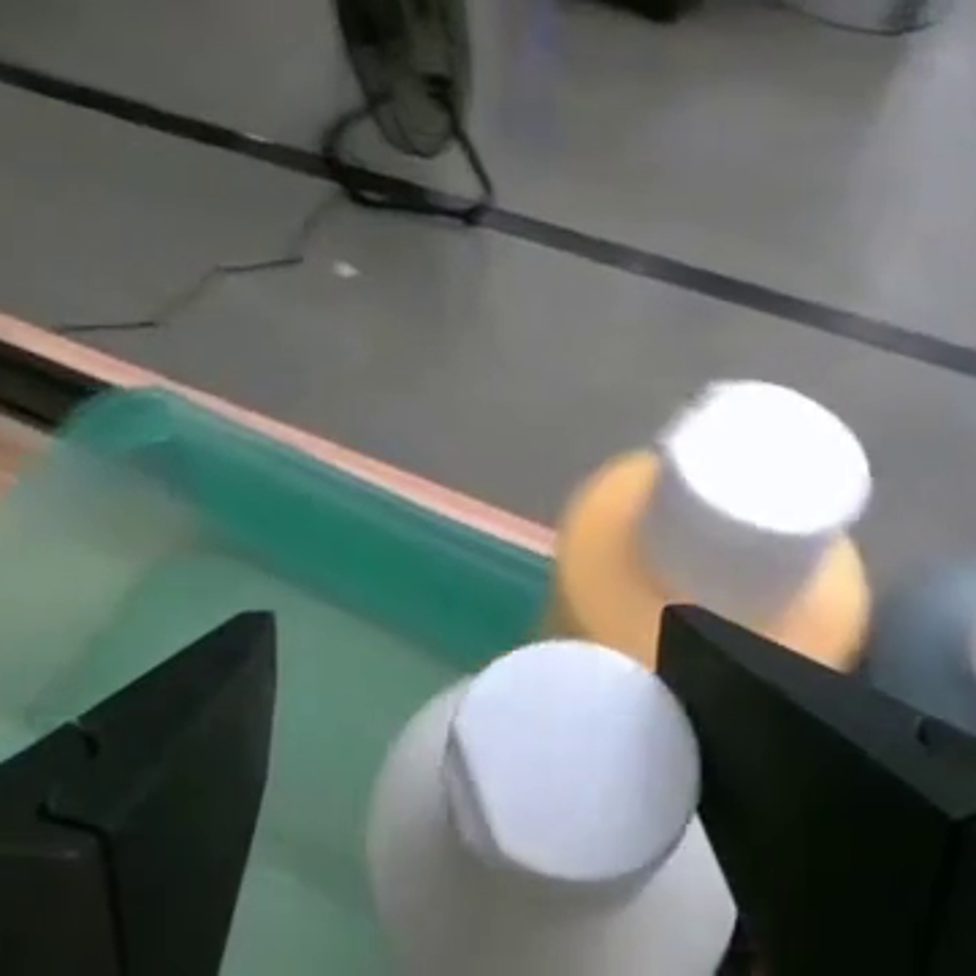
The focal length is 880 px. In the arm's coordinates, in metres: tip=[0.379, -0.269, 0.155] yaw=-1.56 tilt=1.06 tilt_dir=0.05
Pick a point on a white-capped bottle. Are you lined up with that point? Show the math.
White-capped bottle: pixel (559, 787)
Where the gripper would land, going straight down: (484, 947)
Gap right in the image ≈ 0.007 m
Gap up in the image ≈ -0.021 m (measured in the arm's xy plane; from this camera angle, the point appears above the landing spot)
Image right, in the arm's axes = (cos(yaw), sin(yaw)) = (cos(-1.56), sin(-1.56)) = (0.011, -1.000)
Image up, in the arm's axes = (-sin(yaw), cos(yaw)) = (1.000, 0.011)
Move = gap right * image right + gap up * image up = 0.007 * (0.011, -1.000) + (-0.021) * (1.000, 0.011) = (-0.021, -0.007) m
Target = tip + move = (0.379, -0.269) + (-0.021, -0.007) = (0.358, -0.276) m
Distance to move = sqrt((-0.021)^2 + (-0.007)^2) = 0.022 m
Lined up (within 0.02 m)? 0.022 >= 0.02, so no
